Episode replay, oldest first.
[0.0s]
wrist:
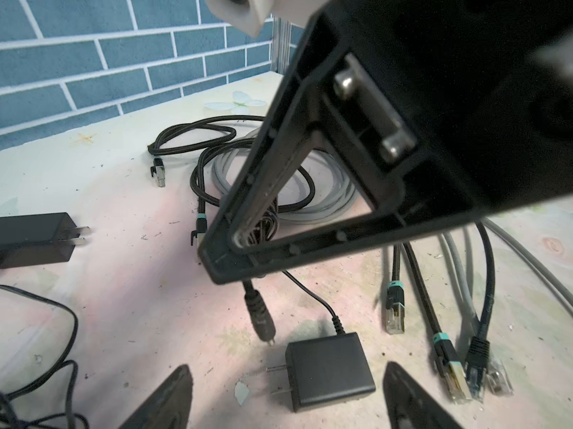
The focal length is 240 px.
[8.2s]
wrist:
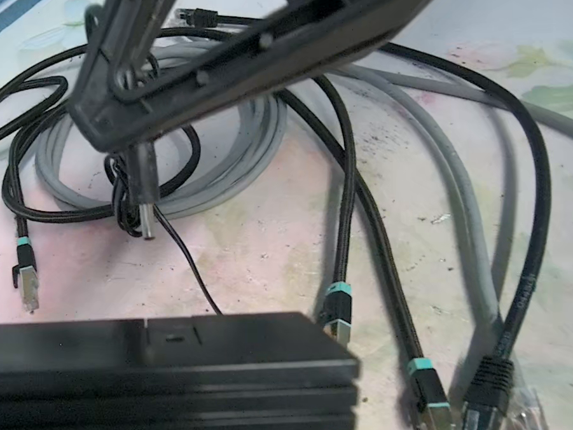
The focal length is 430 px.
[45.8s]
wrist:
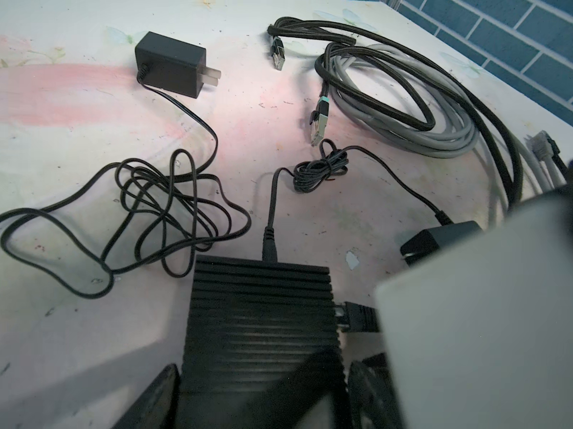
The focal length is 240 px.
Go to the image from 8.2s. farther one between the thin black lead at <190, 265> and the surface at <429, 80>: the surface at <429, 80>
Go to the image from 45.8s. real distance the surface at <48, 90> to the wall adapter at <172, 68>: 92 millimeters
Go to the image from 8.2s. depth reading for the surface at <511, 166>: 317 millimeters
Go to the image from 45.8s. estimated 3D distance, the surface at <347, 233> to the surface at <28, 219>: 193 millimeters
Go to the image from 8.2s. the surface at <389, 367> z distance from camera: 223 millimeters
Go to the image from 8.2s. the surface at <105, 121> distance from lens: 105 millimeters
